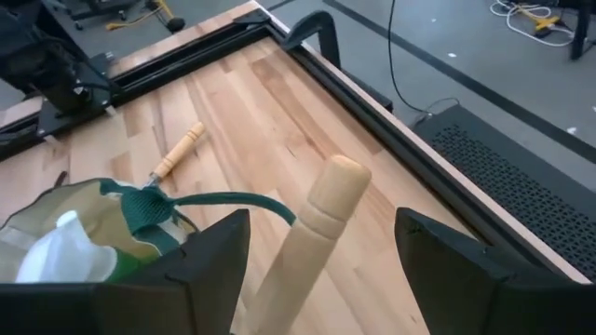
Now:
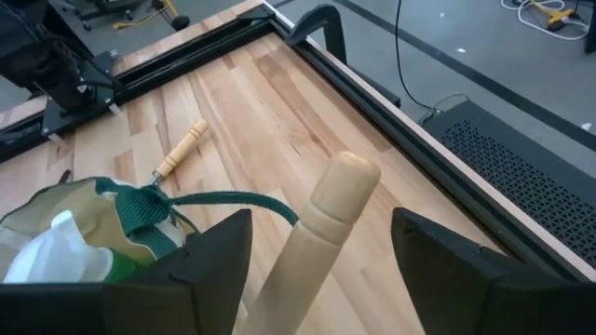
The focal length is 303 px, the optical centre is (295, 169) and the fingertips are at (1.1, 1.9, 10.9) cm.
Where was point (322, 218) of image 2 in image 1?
[319, 216]
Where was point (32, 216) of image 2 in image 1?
[36, 216]
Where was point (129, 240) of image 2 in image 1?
[135, 238]
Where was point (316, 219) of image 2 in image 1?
[313, 216]
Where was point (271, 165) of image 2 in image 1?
[267, 167]
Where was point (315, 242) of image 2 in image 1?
[312, 238]
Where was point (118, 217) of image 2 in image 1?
[123, 216]
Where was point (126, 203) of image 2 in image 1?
[131, 203]
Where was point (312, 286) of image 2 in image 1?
[309, 279]
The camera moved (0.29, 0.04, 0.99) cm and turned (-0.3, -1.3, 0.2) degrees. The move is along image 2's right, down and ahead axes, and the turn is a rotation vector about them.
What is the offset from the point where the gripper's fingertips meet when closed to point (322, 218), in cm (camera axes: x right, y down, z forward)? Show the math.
Match in image 1: (319, 216)
Lens distortion: small
Without the rotation = (319, 216) rotated by (0.3, 1.3, -0.2) degrees = (326, 214)
Shift in x = 326 - 322 = 4 px, too small to triangulate
Estimated depth ≈ 9.5 cm
Right of the camera = (x - centre x) × depth / focal length = (322 - 295) × 9.5 / 303 = 0.8 cm
Down from the camera = (y - centre y) × depth / focal length = (218 - 169) × 9.5 / 303 = 1.5 cm
Offset = (right, down, depth) - fingertips = (0.8, 1.5, 9.5) - (1.1, 1.9, 10.9) = (-0.3, -0.4, -1.4) cm
Would closing now pinch that exact spot? yes
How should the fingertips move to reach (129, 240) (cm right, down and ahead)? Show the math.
Match in image 1: (135, 238)
Lens distortion: small
Without the rotation = (135, 238) rotated by (0.3, 1.3, -0.2) degrees = (144, 236)
Shift in x = 144 - 129 = 15 px
Pixels from centre = 144 - 295 = -151 px
Depth = (focal length × move right - pixels from centre × move ahead) / shift = (303 × 0.29 - (-151) × 0.99) / 15 = (87.87 - (-149.49)) / 15 = 237.36 / 15 = 15.8 cm
Right of the camera = (x - centre x) × depth / focal length = (129 - 295) × 15.8 / 303 = -8.7 cm
Down from the camera = (y - centre y) × depth / focal length = (240 - 169) × 15.8 / 303 = 3.7 cm
Offset = (right, down, depth) - fingertips = (-8.7, 3.7, 15.8) - (1.1, 1.9, 10.9) = (-9.8, 1.8, 4.9) cm
Would closing now pinch that exact spot? no
